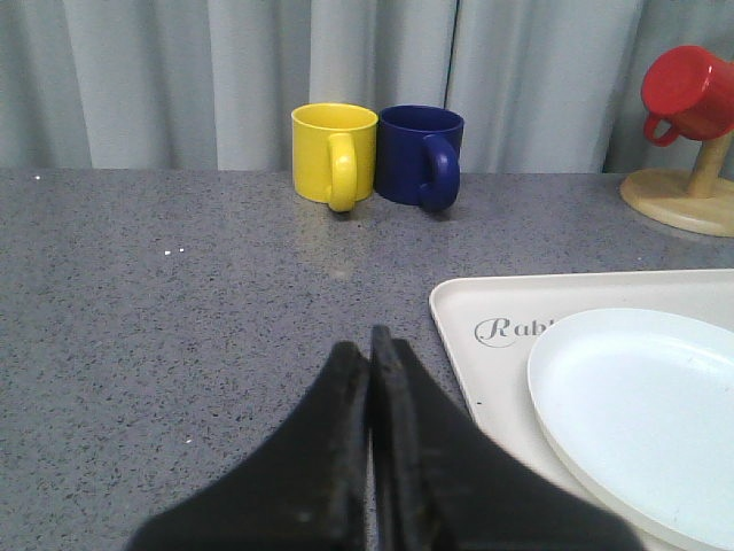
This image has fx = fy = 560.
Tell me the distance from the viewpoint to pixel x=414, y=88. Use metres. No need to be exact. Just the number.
0.62
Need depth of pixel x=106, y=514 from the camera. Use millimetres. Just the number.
273
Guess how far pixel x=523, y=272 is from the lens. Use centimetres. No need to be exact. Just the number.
48
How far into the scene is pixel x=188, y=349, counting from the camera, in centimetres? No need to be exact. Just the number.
38
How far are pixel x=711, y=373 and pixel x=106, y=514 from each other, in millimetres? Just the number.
368
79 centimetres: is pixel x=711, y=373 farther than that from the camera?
no
